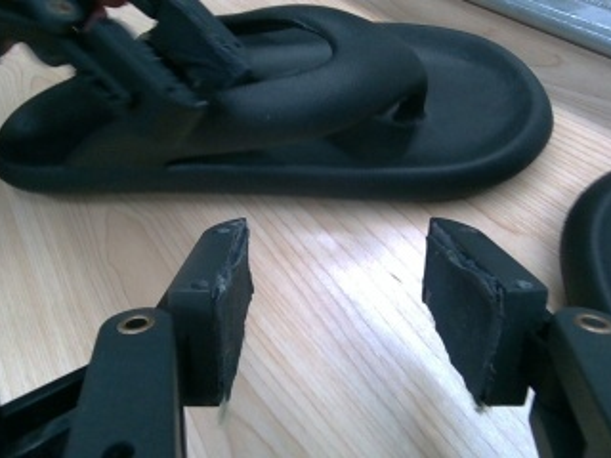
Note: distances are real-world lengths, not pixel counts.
The Euclidean distance from the spot at pixel (346,395) to the spot at pixel (451,65) measures 161mm.
The 3D distance between the spot at pixel (296,201) and the spot at pixel (449,193) comes to 68mm.
In the real scene, the spot at pixel (337,69) and the spot at pixel (508,411) are separated by 136mm, point to point.
Seen from the camera, the spot at pixel (449,193) lies at a depth of 173mm.
Between the spot at pixel (296,201) and the spot at pixel (195,399), the more distant from the lens is the spot at pixel (296,201).
The offset in depth of the spot at pixel (451,65) relative to the spot at pixel (508,411) is 72mm.
